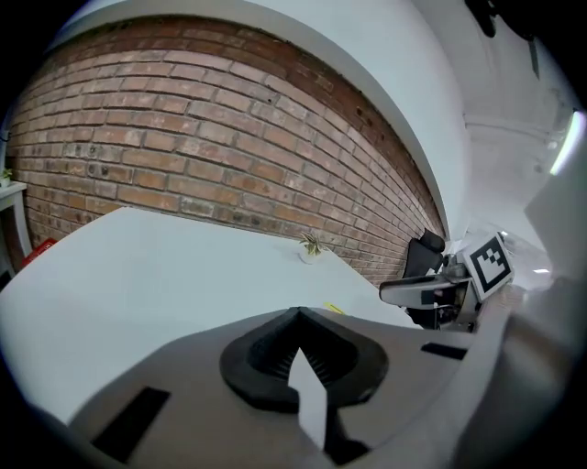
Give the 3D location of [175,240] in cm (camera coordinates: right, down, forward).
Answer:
(-26.5, 1.0, 25.1)

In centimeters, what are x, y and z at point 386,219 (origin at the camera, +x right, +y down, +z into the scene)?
(57.4, -10.4, 77.5)

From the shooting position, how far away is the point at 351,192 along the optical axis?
0.585 m

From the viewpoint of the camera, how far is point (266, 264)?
31.6cm

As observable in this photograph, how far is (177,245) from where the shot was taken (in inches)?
9.33

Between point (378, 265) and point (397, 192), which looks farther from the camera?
point (378, 265)

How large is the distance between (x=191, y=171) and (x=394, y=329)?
0.511m

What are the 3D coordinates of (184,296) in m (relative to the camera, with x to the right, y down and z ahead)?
(-0.152, 0.084, 0.152)

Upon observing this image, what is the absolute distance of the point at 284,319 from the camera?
0.293 ft

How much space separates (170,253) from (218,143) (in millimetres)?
327

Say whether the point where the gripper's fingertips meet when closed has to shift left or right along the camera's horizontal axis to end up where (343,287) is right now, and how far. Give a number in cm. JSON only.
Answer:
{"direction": "right", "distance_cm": 11.7}

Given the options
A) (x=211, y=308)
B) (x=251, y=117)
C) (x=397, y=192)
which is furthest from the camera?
(x=397, y=192)

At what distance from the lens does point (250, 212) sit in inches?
17.73

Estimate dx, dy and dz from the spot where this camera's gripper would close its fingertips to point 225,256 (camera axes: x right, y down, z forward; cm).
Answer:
(-16.0, -0.7, 16.9)

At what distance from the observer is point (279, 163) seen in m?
0.423

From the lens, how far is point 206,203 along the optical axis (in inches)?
15.02

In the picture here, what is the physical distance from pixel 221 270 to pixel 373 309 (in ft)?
1.134

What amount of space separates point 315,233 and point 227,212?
355mm

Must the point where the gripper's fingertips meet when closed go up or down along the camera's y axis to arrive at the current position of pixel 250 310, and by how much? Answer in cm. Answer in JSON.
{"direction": "down", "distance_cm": 5.6}

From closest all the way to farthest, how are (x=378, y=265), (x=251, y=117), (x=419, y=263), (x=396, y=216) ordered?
(x=251, y=117), (x=396, y=216), (x=378, y=265), (x=419, y=263)

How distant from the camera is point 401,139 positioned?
531 mm

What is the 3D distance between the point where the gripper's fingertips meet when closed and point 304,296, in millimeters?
159

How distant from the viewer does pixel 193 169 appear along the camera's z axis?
329 millimetres

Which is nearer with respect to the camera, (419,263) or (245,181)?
(245,181)

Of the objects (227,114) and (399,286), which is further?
(227,114)

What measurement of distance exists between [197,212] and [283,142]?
357mm

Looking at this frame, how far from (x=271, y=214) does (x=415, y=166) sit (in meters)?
1.033
